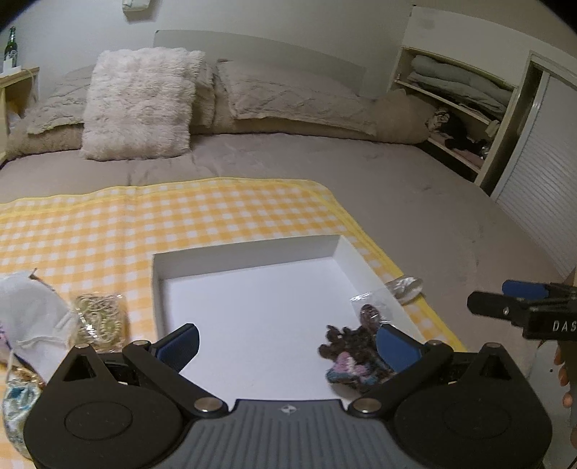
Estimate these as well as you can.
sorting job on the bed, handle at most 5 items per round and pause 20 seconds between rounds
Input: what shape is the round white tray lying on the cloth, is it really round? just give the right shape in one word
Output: rectangular
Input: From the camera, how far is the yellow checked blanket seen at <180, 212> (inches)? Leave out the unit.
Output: 19.8
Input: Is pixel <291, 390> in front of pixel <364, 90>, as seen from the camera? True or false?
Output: True.
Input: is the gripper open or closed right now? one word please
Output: open
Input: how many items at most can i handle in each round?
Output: You can handle at most 5 items per round.
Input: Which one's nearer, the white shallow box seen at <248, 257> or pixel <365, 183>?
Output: white shallow box seen at <248, 257>
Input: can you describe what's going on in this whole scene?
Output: A black gripper is held over a bed spread with a yellow and white checked cloth. A shallow white box on the cloth holds a dark, bunched-up item with some clear plastic, and a few small packages lie off to the left. Pillows, a headboard and some shelves are in the background, and part of another black robotic hand shows on the right.
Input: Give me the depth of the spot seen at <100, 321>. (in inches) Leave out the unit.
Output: 10.5
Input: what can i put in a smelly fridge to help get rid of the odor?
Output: an open box of baking soda
